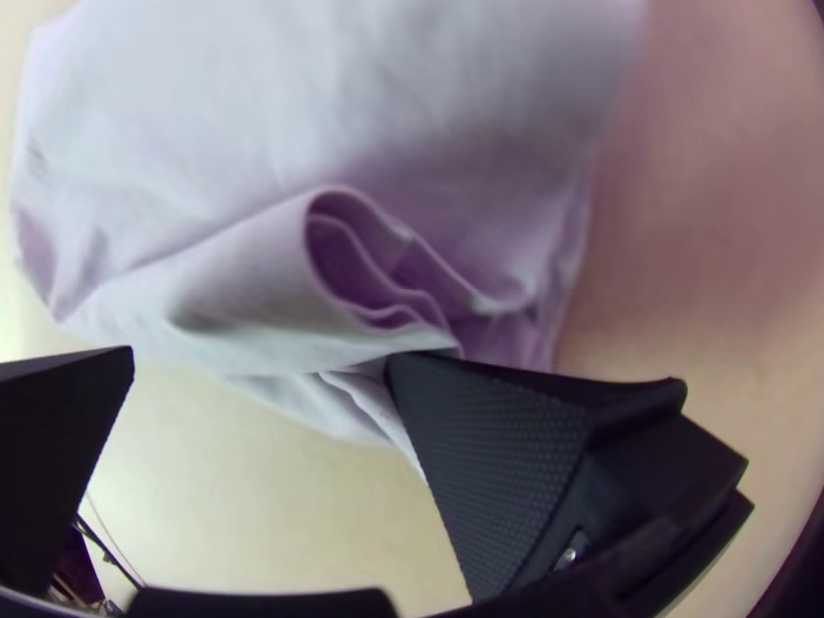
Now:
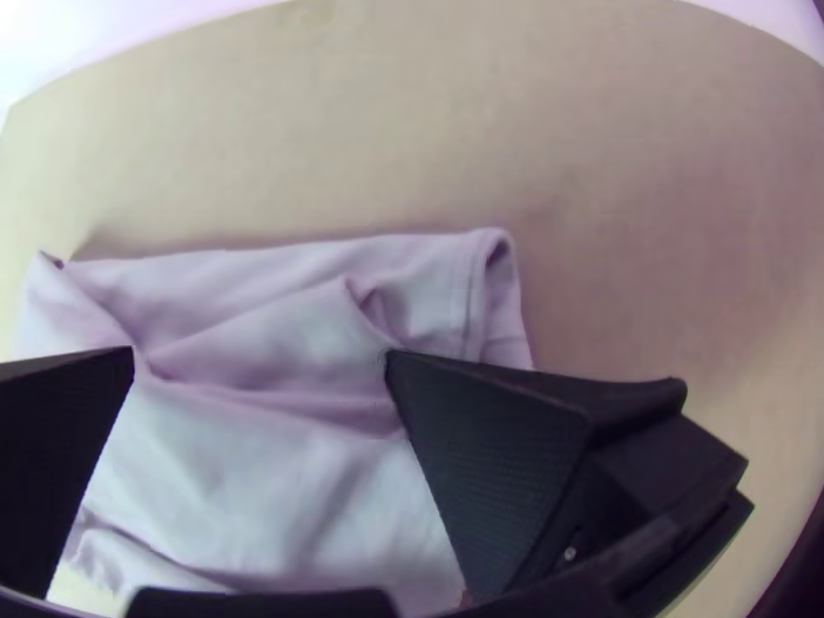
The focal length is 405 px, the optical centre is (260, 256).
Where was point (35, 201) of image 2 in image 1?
[29, 29]
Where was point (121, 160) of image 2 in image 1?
out of view
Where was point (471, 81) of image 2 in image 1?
out of view
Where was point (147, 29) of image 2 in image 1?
out of view
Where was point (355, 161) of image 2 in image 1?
out of view
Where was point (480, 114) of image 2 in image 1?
out of view
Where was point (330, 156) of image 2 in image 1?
out of view
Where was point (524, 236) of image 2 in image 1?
out of view
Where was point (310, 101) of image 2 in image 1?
out of view
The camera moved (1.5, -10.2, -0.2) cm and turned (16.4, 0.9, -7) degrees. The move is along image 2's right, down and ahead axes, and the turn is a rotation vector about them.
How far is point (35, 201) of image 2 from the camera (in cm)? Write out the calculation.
Match in image 1: (29, 29)
Lens distortion: too large to triangulate
Depth ≈ 35.9 cm
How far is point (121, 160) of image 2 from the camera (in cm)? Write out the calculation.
Match in image 1: out of view, so can't triangulate
Depth ≈ 25.7 cm
